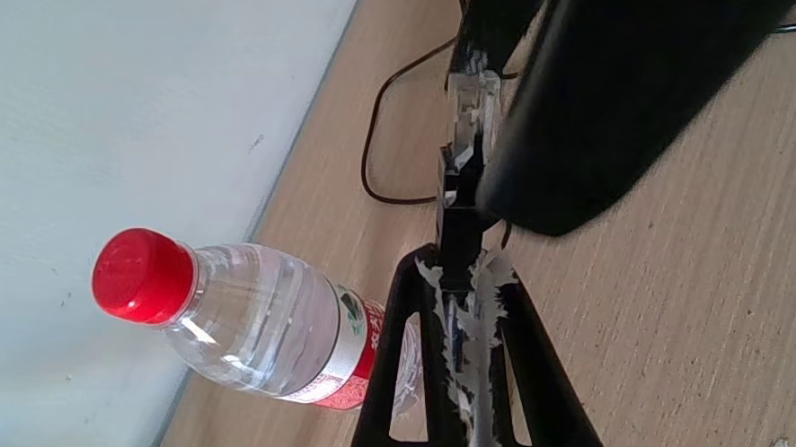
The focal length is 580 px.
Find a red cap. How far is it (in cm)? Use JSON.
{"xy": [145, 265], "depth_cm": 19.6}
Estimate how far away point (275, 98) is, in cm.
45.6
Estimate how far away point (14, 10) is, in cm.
30.2
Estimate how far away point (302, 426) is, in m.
0.397
